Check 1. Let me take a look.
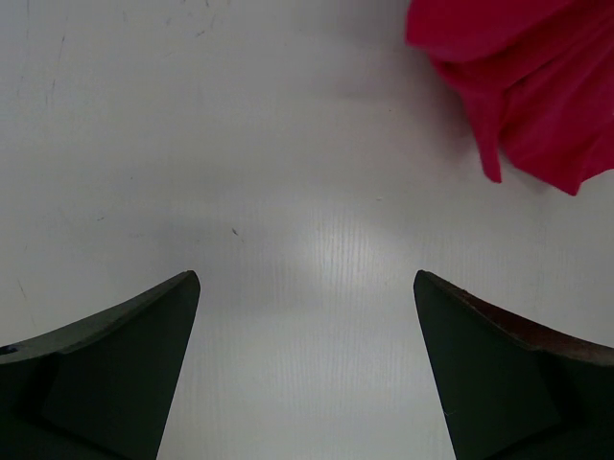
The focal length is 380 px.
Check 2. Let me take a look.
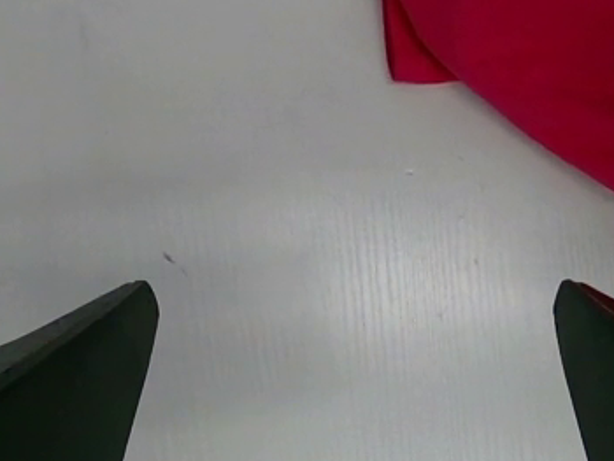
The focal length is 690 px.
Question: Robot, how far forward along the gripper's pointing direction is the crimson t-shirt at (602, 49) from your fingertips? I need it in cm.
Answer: 20.9

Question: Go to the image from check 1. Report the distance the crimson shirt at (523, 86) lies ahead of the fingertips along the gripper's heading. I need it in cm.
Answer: 20.3

